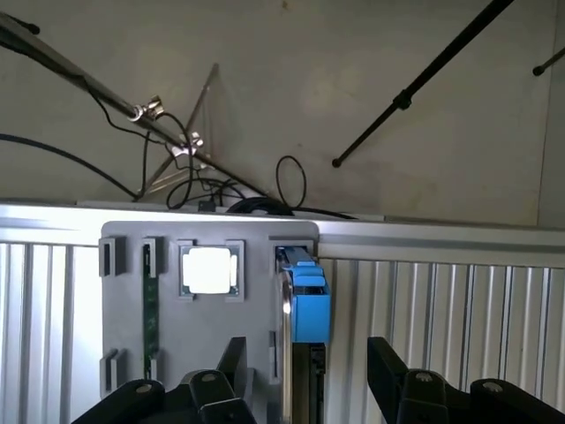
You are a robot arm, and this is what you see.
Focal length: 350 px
Of the disk at (305, 306) and the rack at (199, 326), which sits deeper in the scene?
The rack, it's more distant.
For this image, determine the depth of the spot at (153, 202). Roughly is fine.
1058mm from the camera.
Find the distance between the spot at (451, 276) and the camera. Roughly is fine.
Roughly 350mm from the viewpoint.
Tell me the distance between the disk at (305, 306) and the rack at (199, 326). Roughly is fine.
Roughly 185mm.
distance camera the spot at (436, 312)
Roughly is fine.
It's about 350mm away.
What distance is the spot at (352, 110) from the camera at? Roughly is fine.
It's 1180mm away.
What distance is the spot at (432, 91) from the camera at? Roughly is fine.
I'd say 1194mm.
What's the camera depth reading for the spot at (514, 44)? Roughly is fine.
1207mm from the camera.
